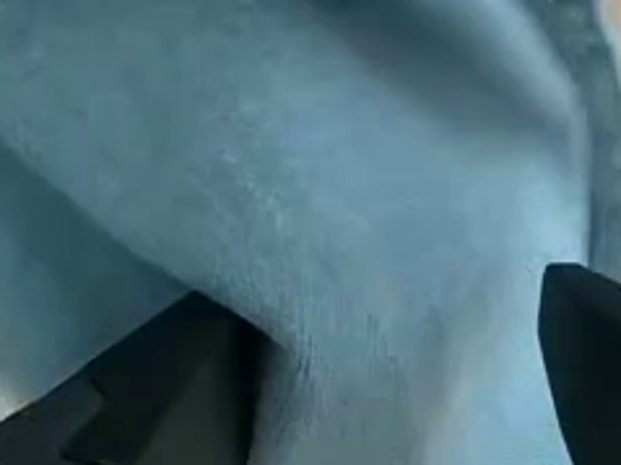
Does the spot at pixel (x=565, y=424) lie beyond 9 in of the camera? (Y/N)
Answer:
N
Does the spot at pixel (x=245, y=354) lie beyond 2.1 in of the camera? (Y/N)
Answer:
Y
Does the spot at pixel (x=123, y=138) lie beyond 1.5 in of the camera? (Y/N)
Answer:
Y
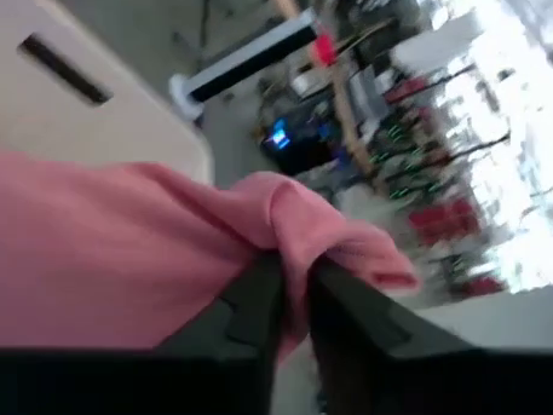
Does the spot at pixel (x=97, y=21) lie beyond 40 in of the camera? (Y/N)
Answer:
Y
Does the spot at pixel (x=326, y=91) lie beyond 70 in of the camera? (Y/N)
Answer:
Y
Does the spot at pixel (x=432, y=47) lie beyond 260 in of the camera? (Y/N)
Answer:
N
